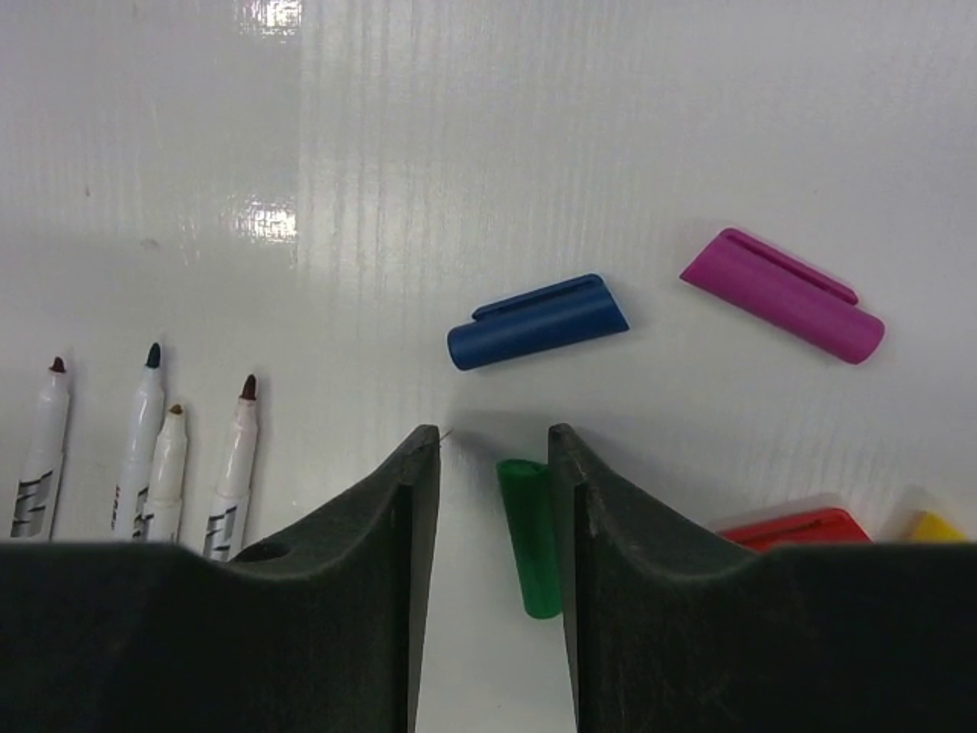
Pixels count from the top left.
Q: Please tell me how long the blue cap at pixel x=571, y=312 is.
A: about 4.0cm
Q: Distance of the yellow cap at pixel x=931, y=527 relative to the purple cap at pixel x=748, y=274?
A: about 7.0cm
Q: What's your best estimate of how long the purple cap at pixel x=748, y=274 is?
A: about 4.1cm
